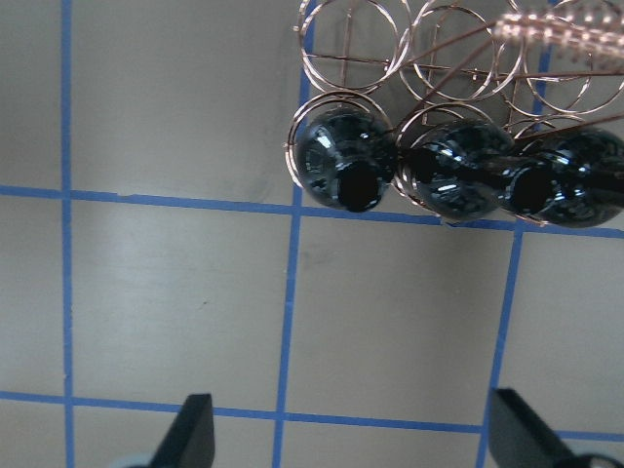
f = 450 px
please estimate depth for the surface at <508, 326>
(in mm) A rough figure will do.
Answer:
502 millimeters
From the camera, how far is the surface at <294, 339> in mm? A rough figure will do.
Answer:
508 millimeters
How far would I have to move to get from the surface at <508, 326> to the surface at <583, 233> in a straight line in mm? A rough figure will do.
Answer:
127 millimeters
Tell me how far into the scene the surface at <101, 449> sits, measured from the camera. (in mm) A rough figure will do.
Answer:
537 millimeters
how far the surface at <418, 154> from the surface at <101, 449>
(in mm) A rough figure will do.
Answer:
500 millimeters
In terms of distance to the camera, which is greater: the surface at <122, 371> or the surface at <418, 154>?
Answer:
the surface at <122, 371>
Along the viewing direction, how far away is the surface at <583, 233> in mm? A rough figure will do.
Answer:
482 millimeters
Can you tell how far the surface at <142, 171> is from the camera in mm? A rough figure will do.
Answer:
476 millimeters
